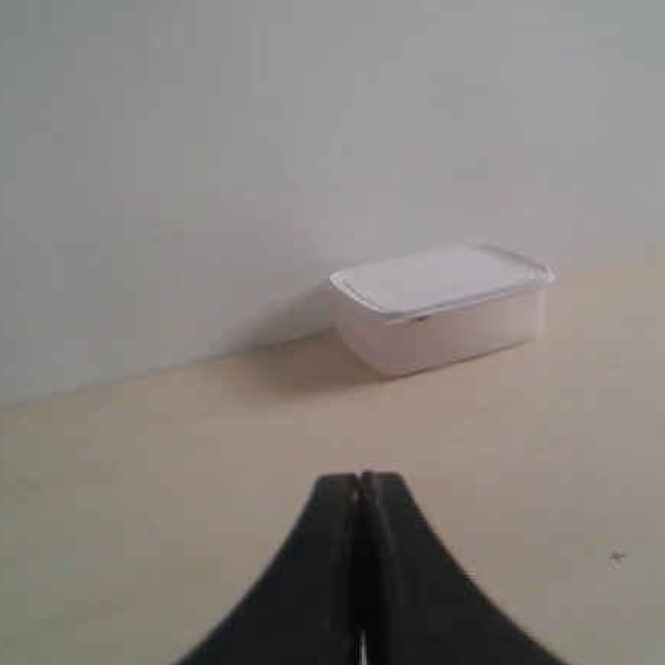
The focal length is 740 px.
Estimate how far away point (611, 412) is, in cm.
55.9
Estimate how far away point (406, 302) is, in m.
0.626
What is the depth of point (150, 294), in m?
0.652
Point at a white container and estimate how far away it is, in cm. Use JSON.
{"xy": [443, 306], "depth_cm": 61.9}
